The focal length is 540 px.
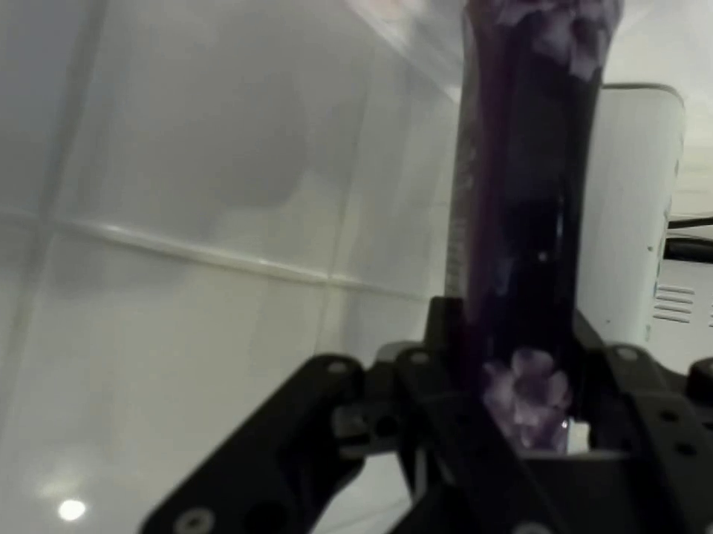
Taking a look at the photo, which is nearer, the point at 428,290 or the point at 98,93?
the point at 98,93

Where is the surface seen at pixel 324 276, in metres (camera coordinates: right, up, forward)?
(-0.013, -0.004, 0.230)

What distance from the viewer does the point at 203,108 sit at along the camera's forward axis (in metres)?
0.18

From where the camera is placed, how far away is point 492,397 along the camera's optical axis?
0.413 ft

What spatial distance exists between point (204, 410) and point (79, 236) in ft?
0.24

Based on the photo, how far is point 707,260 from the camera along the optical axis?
1.733 feet

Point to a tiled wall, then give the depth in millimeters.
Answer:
(183, 320), 182 millimeters

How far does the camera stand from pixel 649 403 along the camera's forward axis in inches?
3.77

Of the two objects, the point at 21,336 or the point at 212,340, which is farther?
the point at 212,340

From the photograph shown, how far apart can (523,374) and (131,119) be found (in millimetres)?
128

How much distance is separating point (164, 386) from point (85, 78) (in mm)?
93

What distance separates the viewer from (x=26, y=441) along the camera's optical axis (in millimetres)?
151

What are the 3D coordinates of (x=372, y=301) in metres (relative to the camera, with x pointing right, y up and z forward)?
(0.008, -0.016, 0.258)

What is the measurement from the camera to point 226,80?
0.18 metres

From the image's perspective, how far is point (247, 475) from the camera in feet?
0.29

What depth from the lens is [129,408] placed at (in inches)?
6.76

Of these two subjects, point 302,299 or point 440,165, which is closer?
point 302,299

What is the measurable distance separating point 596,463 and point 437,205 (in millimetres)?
211

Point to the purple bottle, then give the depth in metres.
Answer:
[529,193], 0.123 metres
